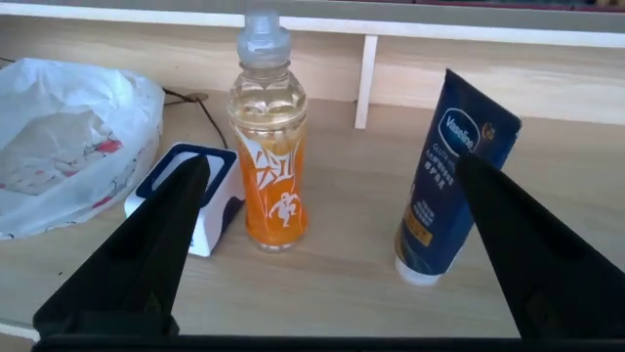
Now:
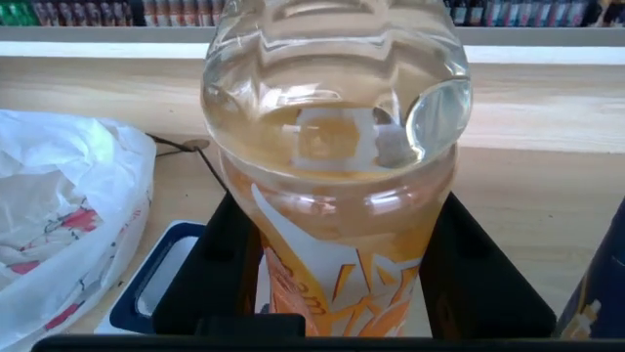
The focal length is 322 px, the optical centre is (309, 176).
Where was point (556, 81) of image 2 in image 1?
[490, 54]
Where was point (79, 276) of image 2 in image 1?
[112, 177]
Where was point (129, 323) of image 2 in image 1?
[147, 193]
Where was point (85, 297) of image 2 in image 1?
[117, 192]
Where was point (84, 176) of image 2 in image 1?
[110, 115]
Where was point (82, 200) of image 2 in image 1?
[109, 133]
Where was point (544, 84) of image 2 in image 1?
[481, 56]
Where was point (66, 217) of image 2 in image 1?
[98, 145]
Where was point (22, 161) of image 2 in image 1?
[64, 101]
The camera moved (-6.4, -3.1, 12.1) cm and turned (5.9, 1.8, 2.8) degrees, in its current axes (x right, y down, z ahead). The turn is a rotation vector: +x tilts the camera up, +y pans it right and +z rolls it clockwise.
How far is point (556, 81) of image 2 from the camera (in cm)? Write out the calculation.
Match in image 1: (490, 54)
Lens distortion: small
Corrected for the turn = (490, 54) rotated by (-5.9, -1.8, -2.8) degrees = (466, 84)
Shift in x = 466 − 556 = -90 px
Pixels from centre = 466 − 309 = 157 px
Depth = (focal length × move right − pixels from centre × move ahead) / shift = (322 × (-6.4) − 157 × 12.1) / (-90) = (-2060.8 − 1899.7) / (-90) = -3960.5 / (-90) = 44.0 cm
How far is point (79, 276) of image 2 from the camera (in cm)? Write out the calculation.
Match in image 1: (112, 177)
Lens distortion: small
Corrected for the turn = (112, 177) rotated by (-5.9, -1.8, -2.8) degrees = (97, 221)
Shift in y = 221 − 276 = -55 px
Pixels from centre = 221 − 176 = 45 px
Depth = (focal length × move down − pixels from centre × move ahead) / shift = (322 × (-3.1) − 45 × 12.1) / (-55) = (-998.2 − 544.5) / (-55) = -1542.7 / (-55) = 28.0 cm
